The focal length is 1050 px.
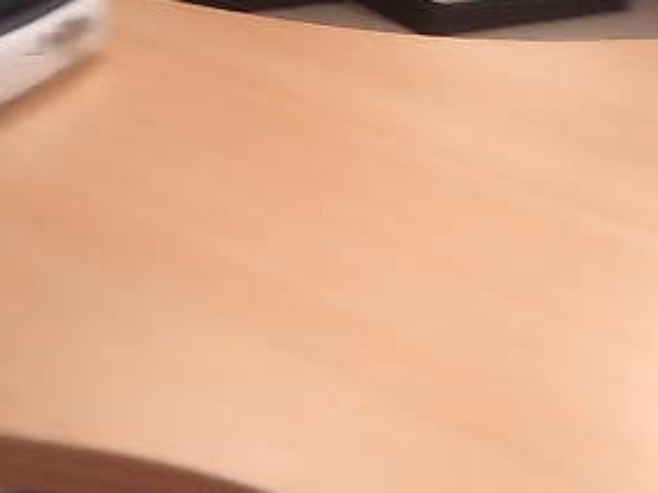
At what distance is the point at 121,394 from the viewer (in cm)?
37.3

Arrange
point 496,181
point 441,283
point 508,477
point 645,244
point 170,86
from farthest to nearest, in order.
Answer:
point 170,86
point 496,181
point 645,244
point 441,283
point 508,477

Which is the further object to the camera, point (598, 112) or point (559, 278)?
point (598, 112)

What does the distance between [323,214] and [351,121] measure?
0.402 ft

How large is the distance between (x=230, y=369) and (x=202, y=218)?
12.1 cm

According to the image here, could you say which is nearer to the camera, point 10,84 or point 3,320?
point 3,320

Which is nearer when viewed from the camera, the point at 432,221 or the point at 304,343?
the point at 304,343

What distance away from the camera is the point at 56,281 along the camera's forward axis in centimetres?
43.8

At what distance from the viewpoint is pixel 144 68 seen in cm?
66.7

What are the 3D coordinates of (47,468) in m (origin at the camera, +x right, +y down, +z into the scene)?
(-0.093, 0.074, 0.354)

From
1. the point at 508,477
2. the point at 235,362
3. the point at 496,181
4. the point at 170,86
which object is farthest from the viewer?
the point at 170,86

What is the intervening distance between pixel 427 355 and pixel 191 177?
183 millimetres

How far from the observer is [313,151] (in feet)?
1.887

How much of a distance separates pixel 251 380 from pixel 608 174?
0.284 meters

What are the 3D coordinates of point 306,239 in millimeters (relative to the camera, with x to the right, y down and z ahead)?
(-10, -3, 487)

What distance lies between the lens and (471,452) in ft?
1.169

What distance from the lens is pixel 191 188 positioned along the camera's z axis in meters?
0.522

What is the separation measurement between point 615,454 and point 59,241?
25.3 centimetres

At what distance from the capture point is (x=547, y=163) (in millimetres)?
589

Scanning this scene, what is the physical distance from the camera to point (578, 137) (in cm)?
62.5

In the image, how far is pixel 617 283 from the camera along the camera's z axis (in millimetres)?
470

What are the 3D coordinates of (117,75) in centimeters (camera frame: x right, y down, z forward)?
(-12.5, -10.1, 65.0)

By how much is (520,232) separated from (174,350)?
0.630ft
